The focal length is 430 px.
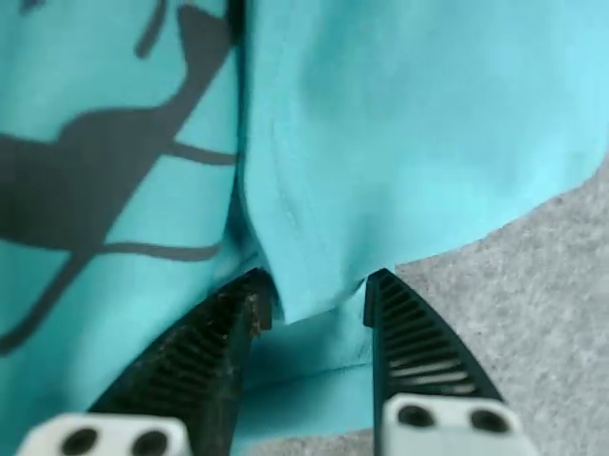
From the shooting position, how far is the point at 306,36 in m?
0.108

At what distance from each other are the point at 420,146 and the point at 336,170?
26mm

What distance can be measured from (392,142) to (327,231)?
0.032 metres

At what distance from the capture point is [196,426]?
78 millimetres

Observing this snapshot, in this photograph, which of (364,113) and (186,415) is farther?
(364,113)

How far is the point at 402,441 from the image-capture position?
0.071 m

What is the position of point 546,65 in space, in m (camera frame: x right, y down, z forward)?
(0.074, -0.047, 0.130)

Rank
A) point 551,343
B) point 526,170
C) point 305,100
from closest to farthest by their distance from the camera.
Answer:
point 305,100, point 526,170, point 551,343

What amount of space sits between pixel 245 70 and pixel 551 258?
0.436 feet

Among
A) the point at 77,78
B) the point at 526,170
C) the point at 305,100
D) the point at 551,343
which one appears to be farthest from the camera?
the point at 551,343

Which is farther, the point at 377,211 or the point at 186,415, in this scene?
the point at 377,211

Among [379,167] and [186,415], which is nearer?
[186,415]

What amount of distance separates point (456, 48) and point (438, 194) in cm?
4.1

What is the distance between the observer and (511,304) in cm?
16.8

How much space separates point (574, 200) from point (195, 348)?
5.55 inches

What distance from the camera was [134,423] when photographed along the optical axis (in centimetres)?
7.5

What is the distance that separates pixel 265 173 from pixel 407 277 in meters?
0.069

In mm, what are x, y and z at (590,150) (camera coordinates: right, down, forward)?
(95, -23, 141)

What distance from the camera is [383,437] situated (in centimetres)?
7.3

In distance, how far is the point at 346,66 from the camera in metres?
0.115

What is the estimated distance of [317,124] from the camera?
0.118 m

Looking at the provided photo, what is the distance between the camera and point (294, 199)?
122mm

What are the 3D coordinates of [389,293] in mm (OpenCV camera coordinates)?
(24, 19, 113)
